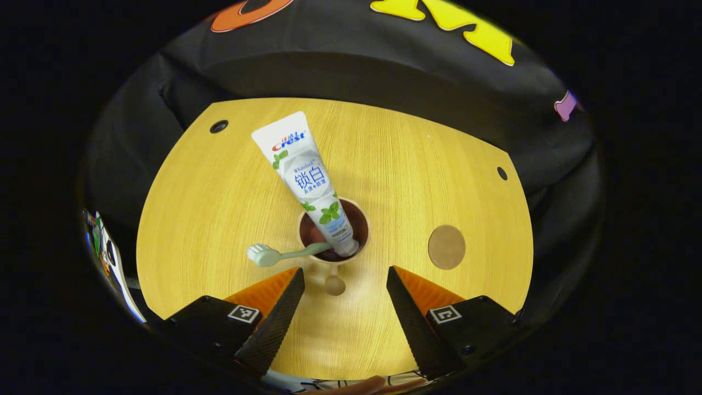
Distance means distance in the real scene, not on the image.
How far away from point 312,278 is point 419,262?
16.9 cm

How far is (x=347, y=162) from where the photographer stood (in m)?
0.306

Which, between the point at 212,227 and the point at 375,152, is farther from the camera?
the point at 375,152

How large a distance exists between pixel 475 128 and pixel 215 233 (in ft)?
2.294

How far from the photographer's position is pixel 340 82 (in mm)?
319

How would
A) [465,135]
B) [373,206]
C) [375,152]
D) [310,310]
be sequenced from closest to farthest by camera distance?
[310,310], [373,206], [375,152], [465,135]

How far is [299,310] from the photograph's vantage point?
0.201 metres

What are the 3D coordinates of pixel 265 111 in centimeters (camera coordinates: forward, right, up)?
(33.3, -20.3, 25.2)

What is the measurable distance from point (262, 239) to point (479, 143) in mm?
621

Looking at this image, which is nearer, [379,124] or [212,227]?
[212,227]

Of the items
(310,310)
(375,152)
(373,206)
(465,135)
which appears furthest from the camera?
(465,135)

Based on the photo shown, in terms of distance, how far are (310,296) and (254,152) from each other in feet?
0.981

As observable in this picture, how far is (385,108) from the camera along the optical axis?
389mm

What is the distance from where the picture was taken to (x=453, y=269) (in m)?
0.253

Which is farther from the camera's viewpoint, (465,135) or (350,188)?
(465,135)

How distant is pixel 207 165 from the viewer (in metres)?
0.259

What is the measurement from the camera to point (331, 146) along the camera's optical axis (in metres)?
0.315

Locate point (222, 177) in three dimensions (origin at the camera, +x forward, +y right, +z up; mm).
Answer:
(257, -231, 54)

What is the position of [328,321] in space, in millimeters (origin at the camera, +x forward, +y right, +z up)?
(201, -30, -197)

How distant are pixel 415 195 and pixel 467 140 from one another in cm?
31.2

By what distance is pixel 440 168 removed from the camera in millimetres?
331

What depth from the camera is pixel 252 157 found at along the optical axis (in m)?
0.281

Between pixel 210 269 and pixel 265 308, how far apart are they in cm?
21.6
